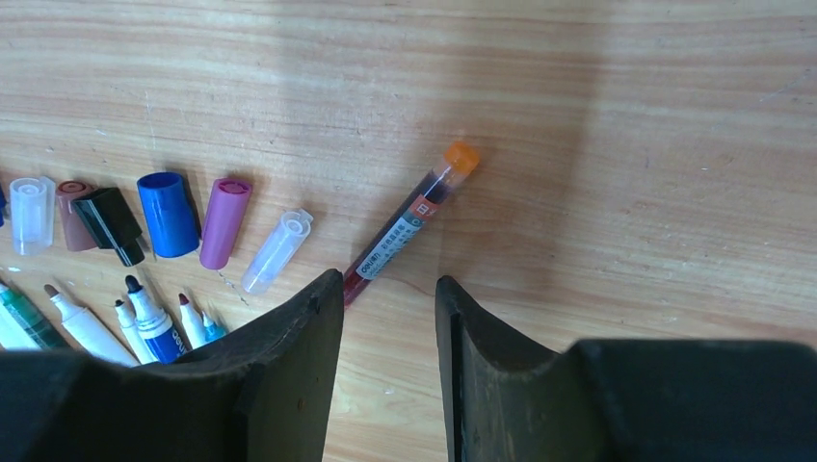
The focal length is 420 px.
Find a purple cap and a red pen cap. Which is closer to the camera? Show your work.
Purple cap: pixel (230, 190), depth ~ 14.5 cm
Red pen cap: pixel (72, 190), depth ~ 16.8 cm
Depths: 14.5 < 16.8
Closer: purple cap
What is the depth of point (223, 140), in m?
0.145
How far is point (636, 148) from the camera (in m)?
0.111
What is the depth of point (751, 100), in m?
0.099
